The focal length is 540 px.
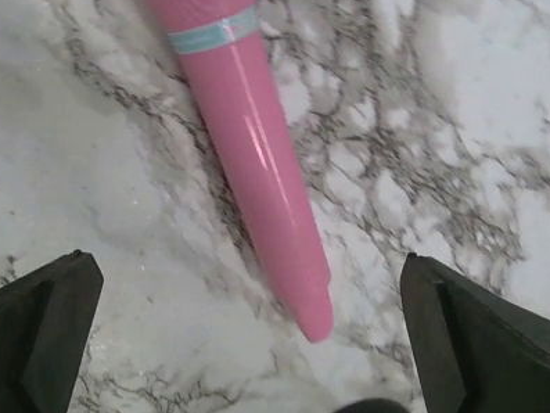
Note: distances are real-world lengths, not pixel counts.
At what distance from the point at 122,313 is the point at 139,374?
0.04m

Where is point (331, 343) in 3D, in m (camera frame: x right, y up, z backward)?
(0.034, -0.081, -0.325)

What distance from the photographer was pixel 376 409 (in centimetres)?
35.2

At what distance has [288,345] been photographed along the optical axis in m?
0.31

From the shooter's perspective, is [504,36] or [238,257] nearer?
[238,257]

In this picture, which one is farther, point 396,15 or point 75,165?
point 396,15

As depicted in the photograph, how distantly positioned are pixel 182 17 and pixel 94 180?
8.2 cm

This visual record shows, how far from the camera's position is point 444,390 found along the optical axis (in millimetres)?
121

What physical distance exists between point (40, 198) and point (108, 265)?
0.04 metres

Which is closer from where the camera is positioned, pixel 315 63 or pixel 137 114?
pixel 137 114

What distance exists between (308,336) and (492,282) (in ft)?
0.52

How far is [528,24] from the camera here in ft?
1.06

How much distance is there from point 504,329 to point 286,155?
157mm

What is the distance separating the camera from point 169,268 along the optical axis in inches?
10.39

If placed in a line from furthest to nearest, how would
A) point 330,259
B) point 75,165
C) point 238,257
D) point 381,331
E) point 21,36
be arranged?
point 381,331, point 330,259, point 238,257, point 75,165, point 21,36

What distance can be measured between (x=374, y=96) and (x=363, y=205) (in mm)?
61

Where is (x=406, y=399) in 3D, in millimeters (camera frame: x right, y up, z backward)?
(90, -132, -372)

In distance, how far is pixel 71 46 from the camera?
21.6 centimetres

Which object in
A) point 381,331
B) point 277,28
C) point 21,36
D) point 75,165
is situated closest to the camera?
point 21,36

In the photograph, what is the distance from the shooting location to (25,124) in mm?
217

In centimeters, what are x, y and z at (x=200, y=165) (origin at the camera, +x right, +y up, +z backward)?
(-3.5, 1.9, -25.6)

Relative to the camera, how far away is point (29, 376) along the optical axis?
4.33 inches

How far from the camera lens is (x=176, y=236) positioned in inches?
10.27
